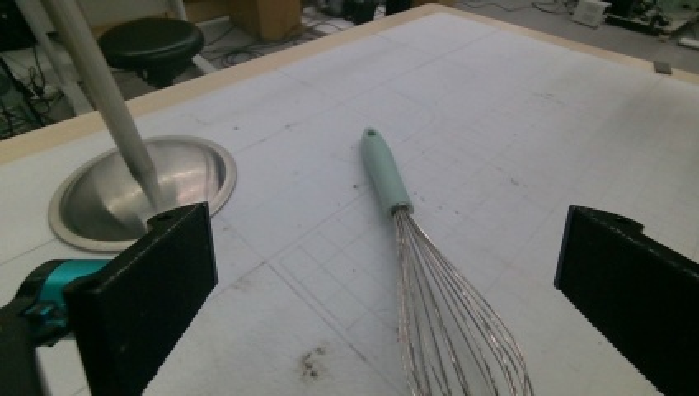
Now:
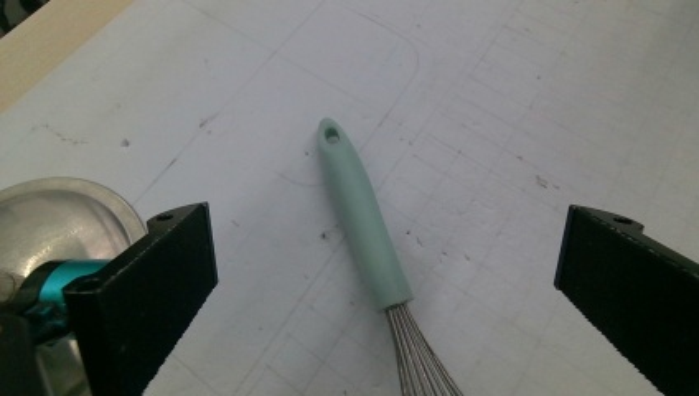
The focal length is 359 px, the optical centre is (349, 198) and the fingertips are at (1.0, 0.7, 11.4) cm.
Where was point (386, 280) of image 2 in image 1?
[395, 192]
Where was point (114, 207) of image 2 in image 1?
[221, 153]
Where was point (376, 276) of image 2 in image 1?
[387, 189]
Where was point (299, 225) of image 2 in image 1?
[339, 179]
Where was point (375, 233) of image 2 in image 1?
[392, 173]
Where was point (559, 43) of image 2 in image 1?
[531, 122]
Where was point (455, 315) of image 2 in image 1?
[445, 240]
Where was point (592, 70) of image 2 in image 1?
[554, 136]
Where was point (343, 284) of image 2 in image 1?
[365, 212]
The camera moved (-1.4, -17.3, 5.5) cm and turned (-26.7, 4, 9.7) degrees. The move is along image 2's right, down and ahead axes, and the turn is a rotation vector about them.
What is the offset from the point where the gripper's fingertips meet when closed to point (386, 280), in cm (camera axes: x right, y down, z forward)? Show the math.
Match in image 1: (395, 192)
Lens distortion: small
Corrected for the turn = (395, 192) rotated by (26.7, -4, -9.7) degrees = (356, 4)
Shift in y = 4 - 280 = -276 px
Pixels from centre = 4 - 198 = -194 px
Depth = (focal length · move down - pixels from centre · move ahead) / shift = (359 · (-17.3) - (-194) · 5.5) / (-276) = (-6210.7 - (-1067)) / (-276) = -5143.7 / (-276) = 18.6 cm
Right of the camera = (x - centre x) · depth / focal length = (386 - 349) · 18.6 / 359 = 1.9 cm
Down from the camera = (y - centre y) · depth / focal length = (280 - 198) · 18.6 / 359 = 4.2 cm
Offset = (right, down, depth) - fingertips = (1.9, 4.2, 18.6) - (1.0, 0.7, 11.4) = (0.9, 3.5, 7.2) cm
Would closing now pinch that exact spot? no
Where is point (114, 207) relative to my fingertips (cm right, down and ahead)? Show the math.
Match in image 1: (221, 153)
Lens distortion: small
Corrected for the turn = (221, 153) rotated by (26.7, -4, -9.7) degrees = (142, -14)
Shift in y = -14 - 207 = -221 px
Pixels from centre = -14 - 198 = -212 px
Depth = (focal length · move down - pixels from centre · move ahead) / shift = (359 · (-17.3) - (-212) · 5.5) / (-221) = (-6210.7 - (-1166)) / (-221) = -5044.7 / (-221) = 22.8 cm
Right of the camera ≈ -15.1 cm
Down from the camera ≈ 0.6 cm
Offset = (right, down, depth) - fingertips = (-15.1, 0.6, 22.8) - (1.0, 0.7, 11.4) = (-16.1, -0.1, 11.4) cm
Would closing now pinch that exact spot? no
